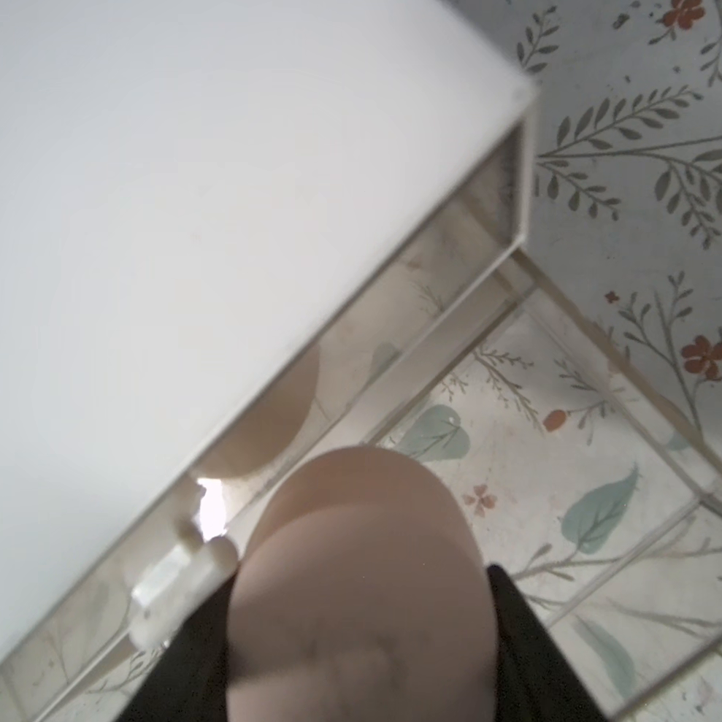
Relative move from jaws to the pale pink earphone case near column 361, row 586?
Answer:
1 millimetre left, 22 millimetres up and 15 millimetres back, gripper frame.
